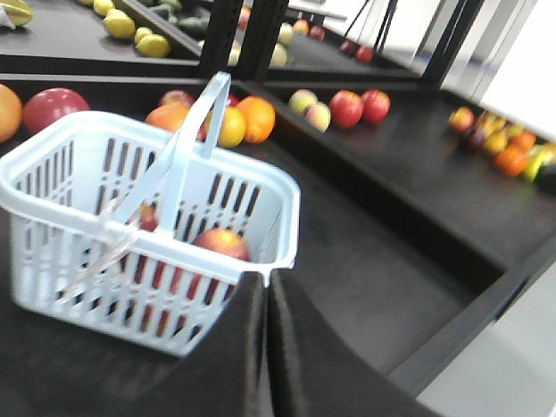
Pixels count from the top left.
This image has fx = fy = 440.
**camera to the spot at pixel <242, 265> distance pls**
About 14.5 inches

**The spot at pixel <265, 138> is how far from the camera?**
About 36.8 inches

**Is it more than 2 inches from the camera to the spot at pixel <283, 357>? Write 1 for yes and 0 for no.**
1

**depth from camera for the spot at pixel <300, 231>**
About 28.3 inches

**Quick one: depth of the spot at pixel <66, 163>?**
About 18.9 inches

**How far into the scene is the spot at pixel <47, 241>, counting from the camera?**
About 14.9 inches

**Depth reading at the spot at pixel <186, 311>?**
About 16.4 inches

